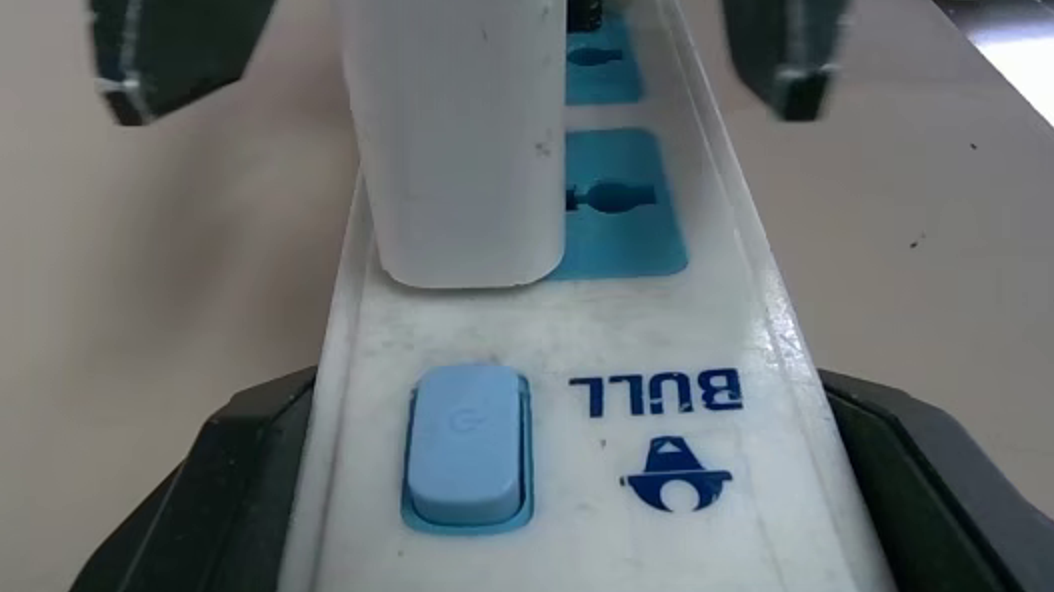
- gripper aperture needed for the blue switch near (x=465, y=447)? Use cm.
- Roughly 1.3 centimetres.
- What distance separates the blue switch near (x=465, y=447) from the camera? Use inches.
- Roughly 3.2 inches.
